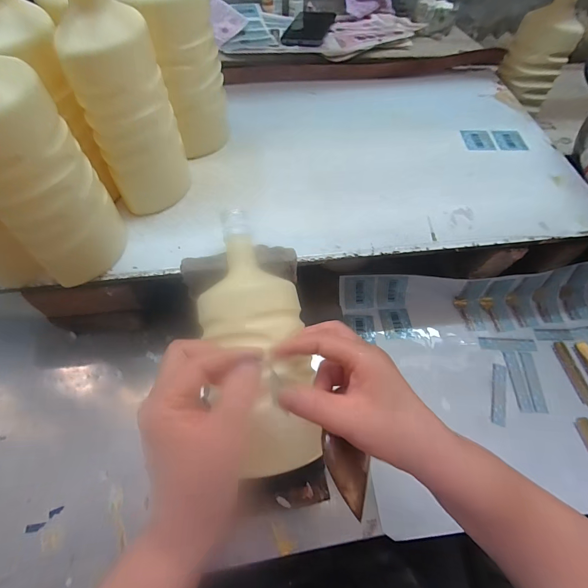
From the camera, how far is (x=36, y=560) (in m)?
0.331

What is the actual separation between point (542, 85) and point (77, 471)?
0.897 meters

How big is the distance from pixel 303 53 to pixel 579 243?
51.0 centimetres

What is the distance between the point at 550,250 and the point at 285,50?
51.6 cm

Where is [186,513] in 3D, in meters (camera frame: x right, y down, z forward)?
(-0.067, 0.137, 0.207)

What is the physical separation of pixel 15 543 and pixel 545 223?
0.689 metres

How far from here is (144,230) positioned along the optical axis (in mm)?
403

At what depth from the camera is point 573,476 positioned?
0.405 metres

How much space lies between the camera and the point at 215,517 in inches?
8.51

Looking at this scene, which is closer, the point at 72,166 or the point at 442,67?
the point at 72,166

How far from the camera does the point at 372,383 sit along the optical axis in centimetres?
24.0

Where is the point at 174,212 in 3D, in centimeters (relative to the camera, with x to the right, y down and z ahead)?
(-14.8, -9.9, 41.9)

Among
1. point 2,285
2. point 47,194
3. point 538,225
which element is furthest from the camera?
point 538,225

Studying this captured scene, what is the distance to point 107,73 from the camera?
0.985 ft

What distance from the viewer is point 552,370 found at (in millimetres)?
467

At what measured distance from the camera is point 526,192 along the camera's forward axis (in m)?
0.447

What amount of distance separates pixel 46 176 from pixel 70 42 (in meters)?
0.108

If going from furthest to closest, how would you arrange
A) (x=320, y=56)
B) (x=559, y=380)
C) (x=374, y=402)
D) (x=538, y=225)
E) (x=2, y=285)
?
(x=320, y=56), (x=559, y=380), (x=538, y=225), (x=2, y=285), (x=374, y=402)

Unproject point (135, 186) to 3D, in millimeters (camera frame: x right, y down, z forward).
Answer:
(-178, -120, 382)

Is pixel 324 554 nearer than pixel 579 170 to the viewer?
Yes

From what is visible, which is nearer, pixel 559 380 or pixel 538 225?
pixel 538 225

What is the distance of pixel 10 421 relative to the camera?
40.3cm

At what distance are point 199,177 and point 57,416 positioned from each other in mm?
344
